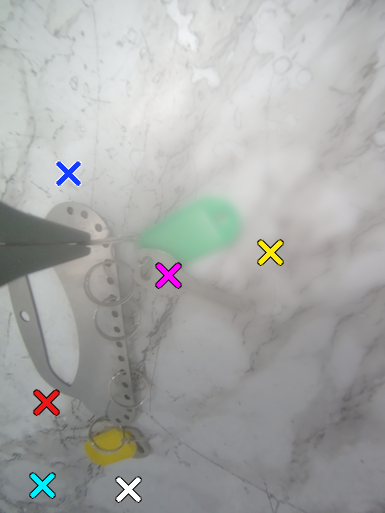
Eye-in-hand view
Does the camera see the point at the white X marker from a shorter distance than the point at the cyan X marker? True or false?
True.
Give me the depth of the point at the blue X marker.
The estimated depth of the point at the blue X marker from the camera is 10.9 cm.
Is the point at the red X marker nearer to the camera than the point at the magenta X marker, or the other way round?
Of the point at the magenta X marker and the point at the red X marker, the camera is closer to the point at the magenta X marker.
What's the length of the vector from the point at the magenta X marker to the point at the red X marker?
The distance separating the point at the magenta X marker and the point at the red X marker is roughly 15.8 cm.
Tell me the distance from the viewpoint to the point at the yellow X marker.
The image puts the point at the yellow X marker at a depth of 9.2 cm.
